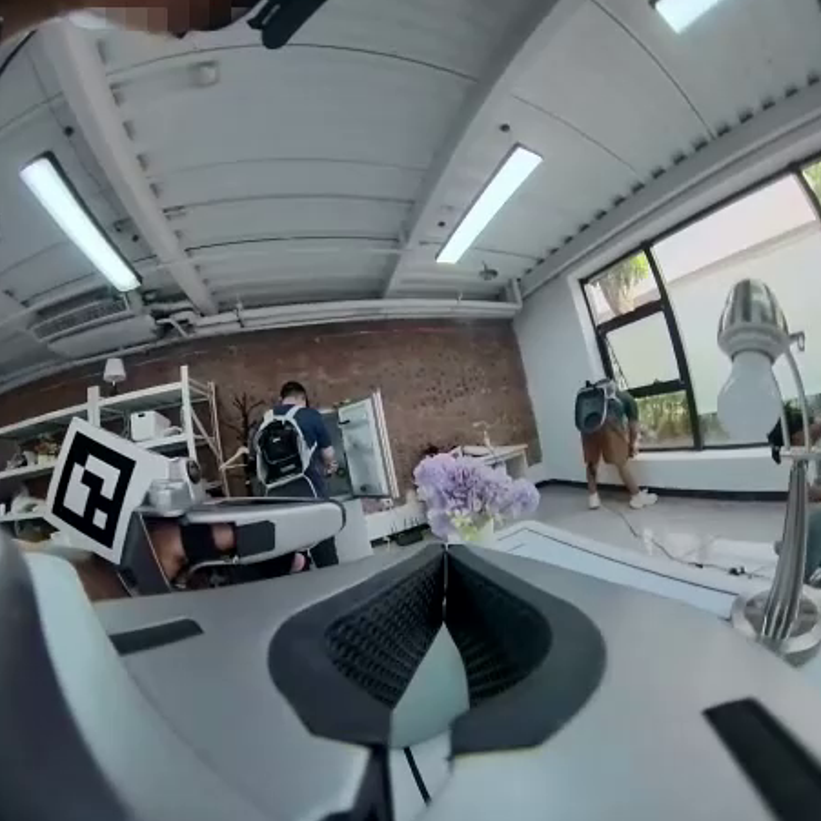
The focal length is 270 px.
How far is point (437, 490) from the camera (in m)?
0.349
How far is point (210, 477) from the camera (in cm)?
217.3
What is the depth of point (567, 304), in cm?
305.5
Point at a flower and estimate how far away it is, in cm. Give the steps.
Location: (474, 494)
Endpoints: (465, 456), (489, 527)
Apparent size = sqrt((489 - 465)^2 + (527 - 456)^2) = 75 px
Physical size ≈ 9.8 cm
Distance from the camera = focal length * physical size / apparent size = 270 * 9.8 / 75 = 35.3 cm
